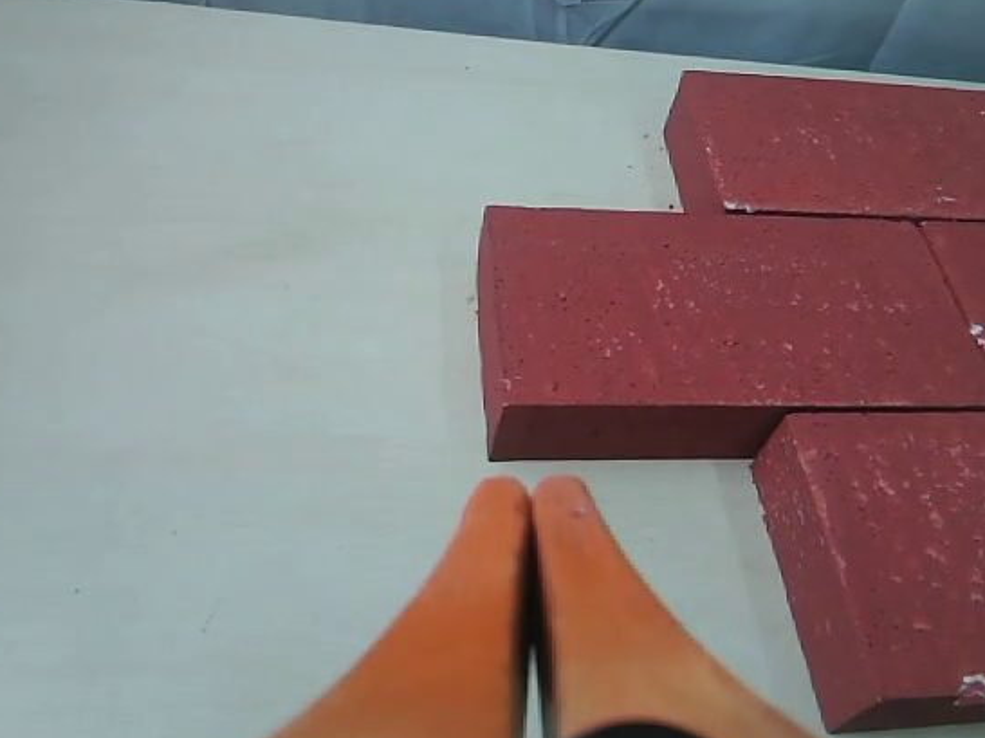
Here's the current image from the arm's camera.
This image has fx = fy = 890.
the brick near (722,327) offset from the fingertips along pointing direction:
28.7cm
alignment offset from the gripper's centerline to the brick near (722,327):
9.3cm to the right, 8.1cm down
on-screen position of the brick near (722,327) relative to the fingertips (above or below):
above
